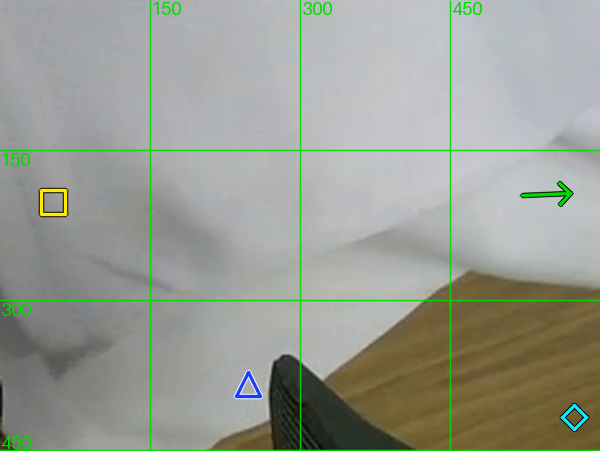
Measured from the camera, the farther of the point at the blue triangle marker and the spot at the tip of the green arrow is the spot at the tip of the green arrow.
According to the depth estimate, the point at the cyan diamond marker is 11.6 inches from the camera.
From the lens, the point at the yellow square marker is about 6.0 inches away.
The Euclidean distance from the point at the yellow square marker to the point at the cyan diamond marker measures 8.2 inches.
